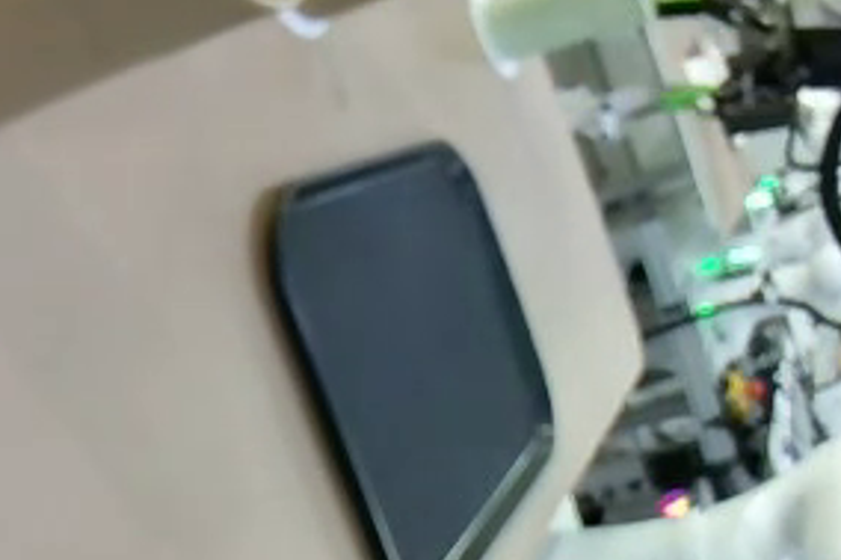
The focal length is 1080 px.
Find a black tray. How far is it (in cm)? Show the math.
Pixel: (407, 324)
Edges: (352, 169), (485, 546)
Span in pixels = √((485 − 352)² + (546 − 169)²) = 400 px
Real span ≈ 26.1 cm
Distance from the camera = focal length × real span ÷ span in pixels = 1080 × 26.1 ÷ 400 = 70.5 cm
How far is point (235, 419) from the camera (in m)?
0.513
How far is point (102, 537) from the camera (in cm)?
41.3
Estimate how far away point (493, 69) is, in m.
1.018
